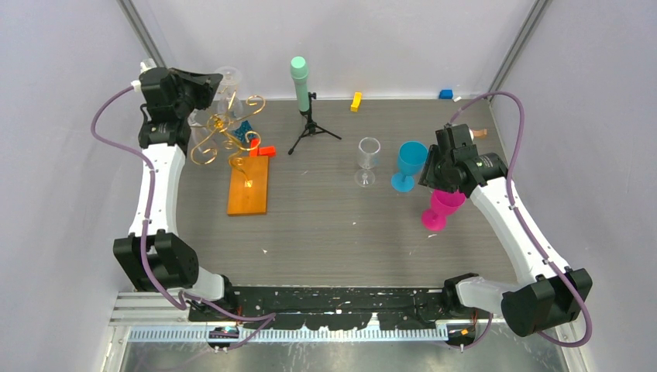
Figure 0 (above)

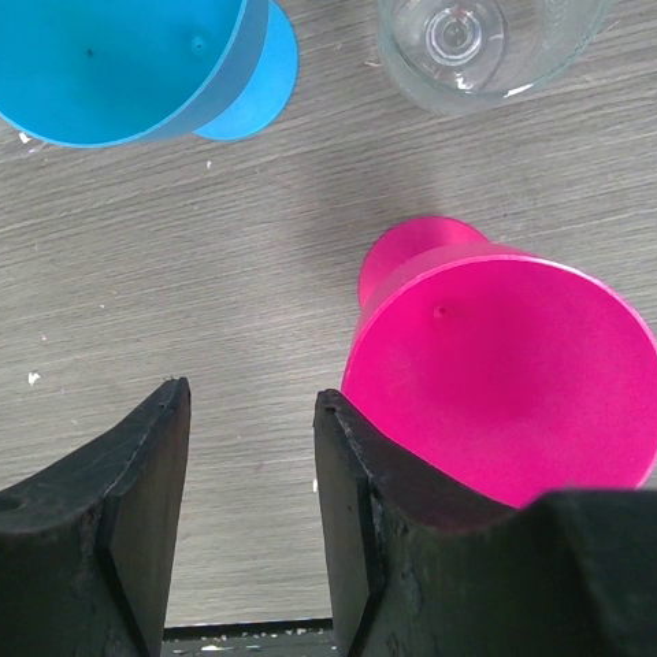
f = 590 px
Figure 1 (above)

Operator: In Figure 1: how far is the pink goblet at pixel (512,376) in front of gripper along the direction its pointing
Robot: roughly 1.4 centimeters
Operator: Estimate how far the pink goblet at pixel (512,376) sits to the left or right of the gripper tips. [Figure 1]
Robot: 7.4 centimeters right
